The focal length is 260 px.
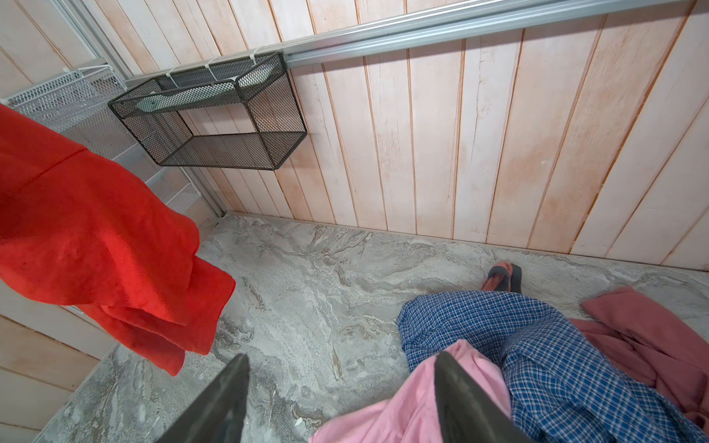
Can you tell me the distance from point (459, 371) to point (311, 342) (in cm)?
43.9

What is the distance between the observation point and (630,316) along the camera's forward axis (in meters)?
0.380

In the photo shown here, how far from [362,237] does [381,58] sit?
34.6 centimetres

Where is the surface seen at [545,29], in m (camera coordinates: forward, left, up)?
(0.315, -0.225, 0.212)

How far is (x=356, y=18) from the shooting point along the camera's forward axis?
369 millimetres

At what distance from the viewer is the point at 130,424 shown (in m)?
0.441

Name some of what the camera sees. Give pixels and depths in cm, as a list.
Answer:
- blue checked shirt (549, 352): 27.1 cm
- dusty rose cloth (649, 340): 35.2 cm

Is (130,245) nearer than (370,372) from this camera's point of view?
Yes

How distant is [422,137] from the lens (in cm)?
45.6

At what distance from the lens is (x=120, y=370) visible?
516mm

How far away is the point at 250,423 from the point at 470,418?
6.5cm

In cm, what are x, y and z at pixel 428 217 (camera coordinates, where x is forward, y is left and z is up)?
(56.7, -15.8, 0.8)

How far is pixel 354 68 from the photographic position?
0.417 m

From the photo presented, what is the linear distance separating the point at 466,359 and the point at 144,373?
23.54 inches

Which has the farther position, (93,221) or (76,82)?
(76,82)

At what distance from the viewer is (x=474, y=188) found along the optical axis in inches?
19.17

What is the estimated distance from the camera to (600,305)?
40.6 cm

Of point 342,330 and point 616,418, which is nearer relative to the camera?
point 616,418
